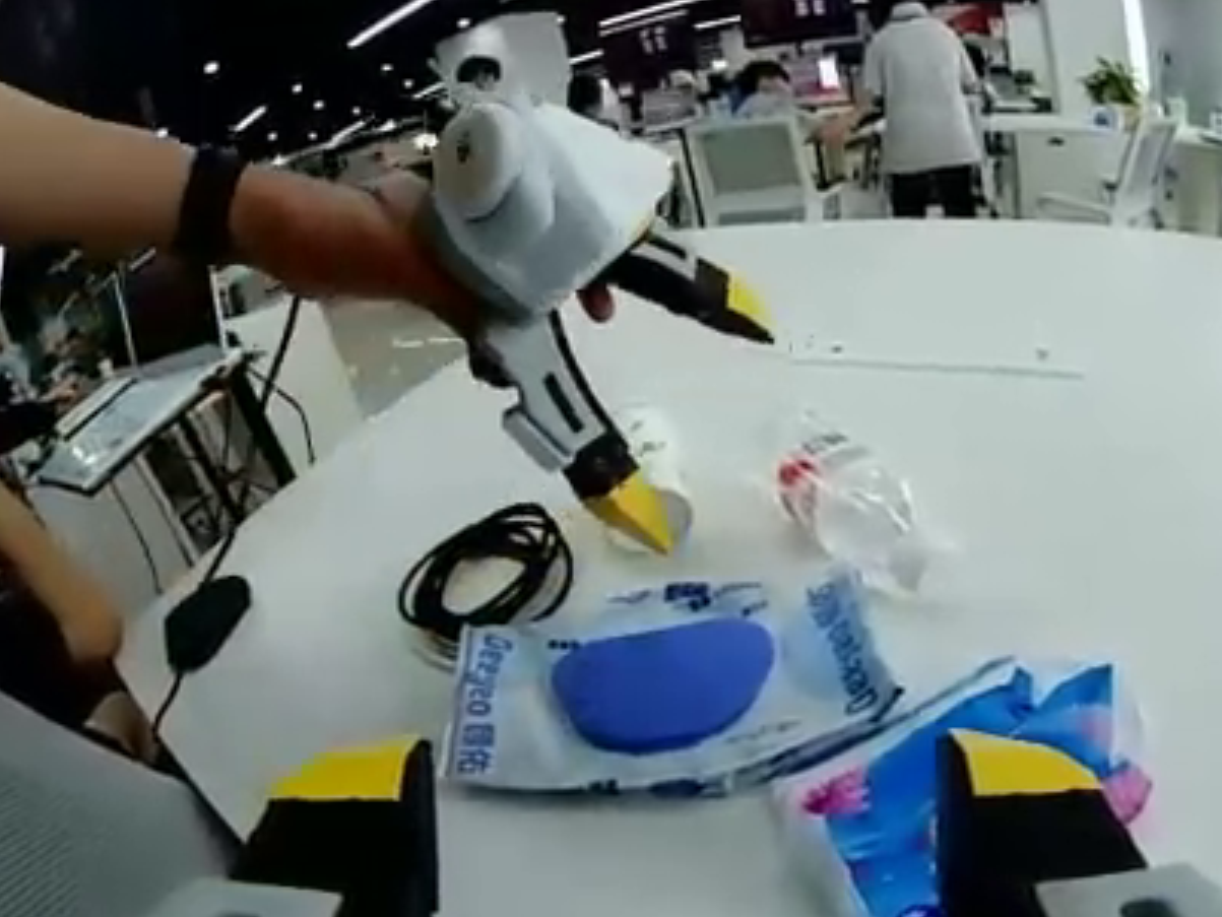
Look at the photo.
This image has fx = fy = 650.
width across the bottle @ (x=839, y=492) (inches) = 2.1
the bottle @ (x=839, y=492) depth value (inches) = 13.3
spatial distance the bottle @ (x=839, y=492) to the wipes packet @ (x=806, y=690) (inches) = 4.4
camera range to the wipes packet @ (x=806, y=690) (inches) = 10.8
